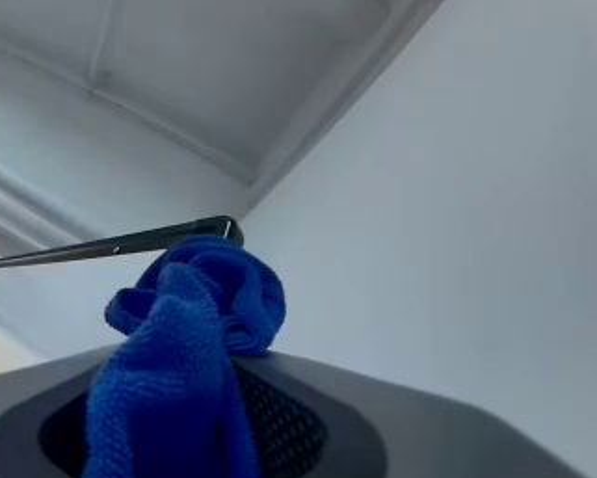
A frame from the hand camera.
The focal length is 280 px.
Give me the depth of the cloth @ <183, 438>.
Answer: 71 millimetres
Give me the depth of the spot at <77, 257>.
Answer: 199 millimetres
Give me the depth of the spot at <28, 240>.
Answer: 768 millimetres
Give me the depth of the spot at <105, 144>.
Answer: 1370 millimetres
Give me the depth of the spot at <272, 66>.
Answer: 1564 millimetres
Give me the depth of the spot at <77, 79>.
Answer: 1353 millimetres
